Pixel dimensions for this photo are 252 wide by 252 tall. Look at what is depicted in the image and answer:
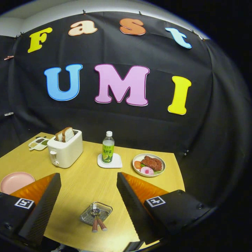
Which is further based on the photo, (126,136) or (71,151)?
(126,136)

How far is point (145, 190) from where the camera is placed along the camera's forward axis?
3.96 inches

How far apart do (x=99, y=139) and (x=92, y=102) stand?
1.161 ft

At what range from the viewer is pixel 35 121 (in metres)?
0.902

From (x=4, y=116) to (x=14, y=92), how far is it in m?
0.338

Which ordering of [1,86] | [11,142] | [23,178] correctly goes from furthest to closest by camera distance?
[11,142], [1,86], [23,178]

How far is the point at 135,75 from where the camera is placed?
0.716 m

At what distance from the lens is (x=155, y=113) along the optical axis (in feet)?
2.732

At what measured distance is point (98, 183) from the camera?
0.474 metres

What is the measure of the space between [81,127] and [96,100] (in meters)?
0.297

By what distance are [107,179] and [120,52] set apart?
0.900 m

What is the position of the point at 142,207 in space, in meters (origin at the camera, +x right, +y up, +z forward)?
(0.021, -0.074, 0.071)

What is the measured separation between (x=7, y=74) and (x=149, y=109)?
1500mm

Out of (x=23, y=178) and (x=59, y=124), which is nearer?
(x=23, y=178)

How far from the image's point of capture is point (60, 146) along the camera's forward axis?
0.486m

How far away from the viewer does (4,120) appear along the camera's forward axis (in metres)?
0.681

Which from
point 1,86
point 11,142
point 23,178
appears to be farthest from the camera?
point 11,142

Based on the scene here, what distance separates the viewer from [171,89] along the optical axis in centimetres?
76.0

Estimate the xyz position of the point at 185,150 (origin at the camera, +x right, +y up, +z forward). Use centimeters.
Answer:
(61.0, -25.4, 99.9)

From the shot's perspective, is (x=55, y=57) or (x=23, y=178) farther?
(x=55, y=57)

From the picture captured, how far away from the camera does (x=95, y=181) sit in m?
0.487

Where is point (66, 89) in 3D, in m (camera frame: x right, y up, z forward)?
(-0.438, 0.332, 0.757)

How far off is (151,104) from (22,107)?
1.237 metres
